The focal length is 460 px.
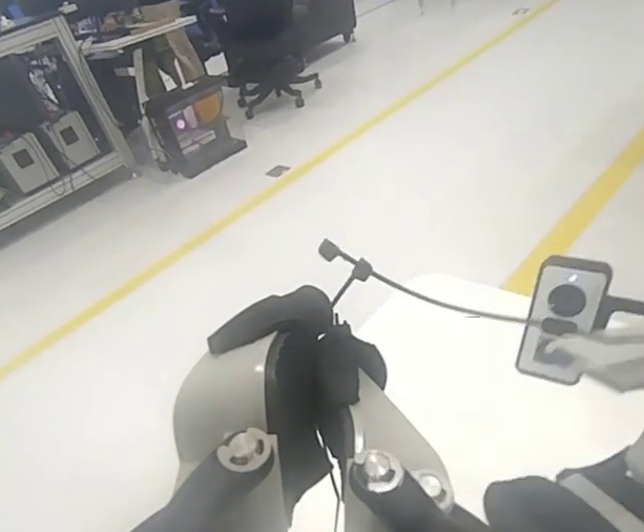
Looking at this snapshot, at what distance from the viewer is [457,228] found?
1992mm

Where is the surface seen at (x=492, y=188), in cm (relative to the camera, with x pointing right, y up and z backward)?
(75.9, 31.0, -218.4)

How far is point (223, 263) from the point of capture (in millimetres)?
2174

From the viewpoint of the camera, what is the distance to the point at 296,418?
11.8cm

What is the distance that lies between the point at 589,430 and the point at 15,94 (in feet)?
11.452

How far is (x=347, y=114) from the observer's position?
132.27 inches

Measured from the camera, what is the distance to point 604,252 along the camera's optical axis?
5.509 feet

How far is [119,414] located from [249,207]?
1.350 metres

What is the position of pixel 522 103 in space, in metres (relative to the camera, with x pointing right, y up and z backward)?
(1.127, 0.860, -2.842)

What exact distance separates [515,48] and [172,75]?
232.8 centimetres

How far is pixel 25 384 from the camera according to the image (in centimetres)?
176.0

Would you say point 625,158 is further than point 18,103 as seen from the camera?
No

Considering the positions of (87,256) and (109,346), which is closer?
(109,346)

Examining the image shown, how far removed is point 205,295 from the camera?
198.3 centimetres

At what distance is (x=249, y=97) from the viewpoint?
3.878 m

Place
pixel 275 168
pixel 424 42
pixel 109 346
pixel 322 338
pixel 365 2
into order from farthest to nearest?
pixel 365 2 > pixel 424 42 > pixel 275 168 > pixel 109 346 > pixel 322 338

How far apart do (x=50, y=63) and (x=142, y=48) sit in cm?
58.7

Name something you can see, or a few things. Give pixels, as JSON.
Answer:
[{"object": "thin black zip tie", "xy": [408, 291]}]
